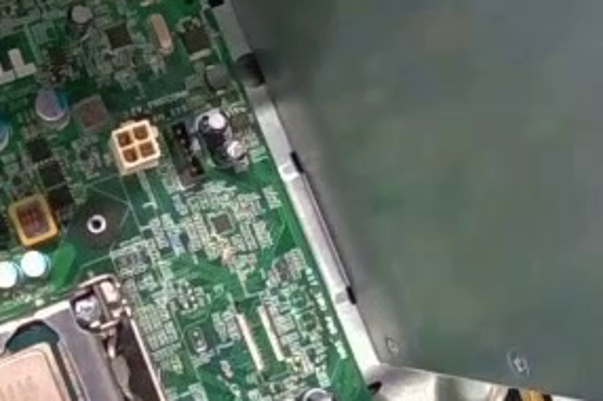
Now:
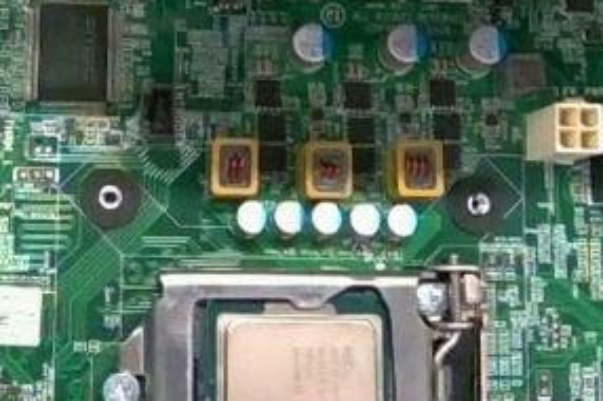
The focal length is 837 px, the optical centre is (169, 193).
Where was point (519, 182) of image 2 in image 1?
[123, 194]
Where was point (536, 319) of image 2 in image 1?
[173, 292]
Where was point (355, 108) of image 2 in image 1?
out of view
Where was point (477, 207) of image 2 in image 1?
[97, 227]
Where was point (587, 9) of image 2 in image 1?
[127, 42]
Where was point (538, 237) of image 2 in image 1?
[152, 230]
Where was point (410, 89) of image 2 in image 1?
[13, 158]
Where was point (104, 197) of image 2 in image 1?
out of view
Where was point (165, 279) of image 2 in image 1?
out of view
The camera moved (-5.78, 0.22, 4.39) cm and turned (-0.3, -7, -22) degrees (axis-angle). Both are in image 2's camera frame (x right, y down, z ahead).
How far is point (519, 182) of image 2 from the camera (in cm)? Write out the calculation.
In image 1: (123, 194)
Lens distortion: small
With the camera's turn undone = (123, 194) rotated by (0.3, 7, 22) degrees = (227, 192)
Parallax in x = 227 - 519 = -292 px
Pixels from centre = 227 - 169 = 58 px
Depth = (focal length × move right - pixels from centre × move ahead) / parallax = (837 × (-5.78) - 58 × 4.39) / (-292) = (-4837.86 - 254.62) / (-292) = -5092.48 / (-292) = 17.4 cm
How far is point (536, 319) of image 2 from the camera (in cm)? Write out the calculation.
In image 1: (173, 292)
Lens distortion: small
With the camera's turn undone = (173, 292) rotated by (0.3, 7, 22) degrees = (236, 302)
Parallax in x = 236 - 536 = -300 px
Pixels from centre = 236 - 169 = 67 px
Depth = (focal length × move right - pixels from centre × move ahead) / parallax = (837 × (-5.78) - 67 × 4.39) / (-300) = (-4837.86 - 294.13) / (-300) = -5131.99 / (-300) = 17.1 cm
